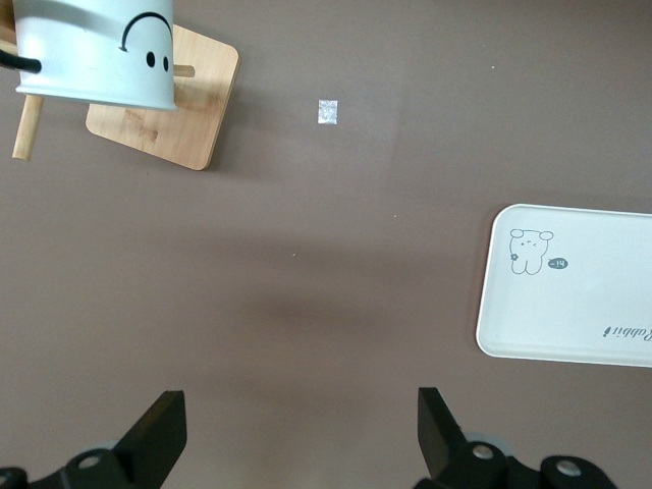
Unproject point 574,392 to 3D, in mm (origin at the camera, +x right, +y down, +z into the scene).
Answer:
(365, 214, 584)

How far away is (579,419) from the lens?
0.592 meters

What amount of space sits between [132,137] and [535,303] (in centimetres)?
59.0

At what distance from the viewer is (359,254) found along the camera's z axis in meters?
0.544

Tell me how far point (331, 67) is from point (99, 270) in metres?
0.419

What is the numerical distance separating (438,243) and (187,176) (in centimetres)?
35.0

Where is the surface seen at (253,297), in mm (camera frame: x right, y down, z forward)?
(-107, 69, 556)

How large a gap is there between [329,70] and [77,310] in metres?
0.481

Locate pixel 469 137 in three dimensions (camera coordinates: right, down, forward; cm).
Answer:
(18.3, -14.7, 51.5)

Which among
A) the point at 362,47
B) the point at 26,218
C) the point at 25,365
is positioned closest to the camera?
the point at 362,47

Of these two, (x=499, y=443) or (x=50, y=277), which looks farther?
(x=499, y=443)

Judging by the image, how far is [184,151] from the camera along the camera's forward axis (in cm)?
50.8

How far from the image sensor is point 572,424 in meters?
0.594

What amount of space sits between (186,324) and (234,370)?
0.316ft

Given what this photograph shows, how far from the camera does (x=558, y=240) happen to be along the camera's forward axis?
539mm

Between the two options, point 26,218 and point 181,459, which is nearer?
point 26,218

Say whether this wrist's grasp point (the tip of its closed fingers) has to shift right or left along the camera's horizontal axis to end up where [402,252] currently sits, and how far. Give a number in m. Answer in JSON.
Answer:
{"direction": "right", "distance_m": 0.112}

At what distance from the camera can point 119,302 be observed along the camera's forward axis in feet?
1.827

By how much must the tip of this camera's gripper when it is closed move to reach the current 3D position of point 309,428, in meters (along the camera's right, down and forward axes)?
(-0.020, 0.209, 0.430)

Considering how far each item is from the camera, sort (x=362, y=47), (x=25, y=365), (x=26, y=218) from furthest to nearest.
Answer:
(x=25, y=365) → (x=26, y=218) → (x=362, y=47)

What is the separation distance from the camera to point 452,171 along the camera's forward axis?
52.3cm

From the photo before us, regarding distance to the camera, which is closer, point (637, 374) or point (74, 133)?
point (74, 133)

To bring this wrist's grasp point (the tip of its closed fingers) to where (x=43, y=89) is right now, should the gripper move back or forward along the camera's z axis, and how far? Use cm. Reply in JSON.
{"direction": "forward", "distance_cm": 6.5}

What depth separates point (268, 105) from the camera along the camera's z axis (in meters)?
0.507

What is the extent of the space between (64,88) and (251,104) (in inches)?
11.77

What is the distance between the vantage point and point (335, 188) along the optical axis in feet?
1.731

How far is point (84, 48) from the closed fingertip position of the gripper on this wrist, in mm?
230
